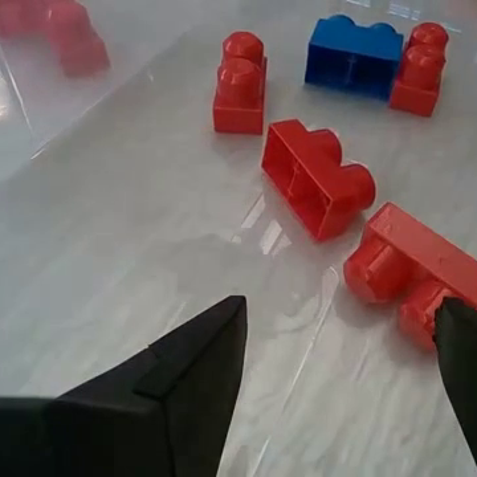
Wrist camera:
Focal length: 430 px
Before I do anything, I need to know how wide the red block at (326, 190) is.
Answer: 4.0 centimeters
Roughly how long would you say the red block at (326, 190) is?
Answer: 6.7 centimeters
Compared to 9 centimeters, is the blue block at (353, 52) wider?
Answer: No
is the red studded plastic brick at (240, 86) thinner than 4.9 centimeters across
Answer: Yes
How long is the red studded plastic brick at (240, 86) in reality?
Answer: 6.6 centimeters
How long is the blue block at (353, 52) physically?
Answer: 6.2 centimeters
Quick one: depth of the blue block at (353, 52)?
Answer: 28.4 centimeters
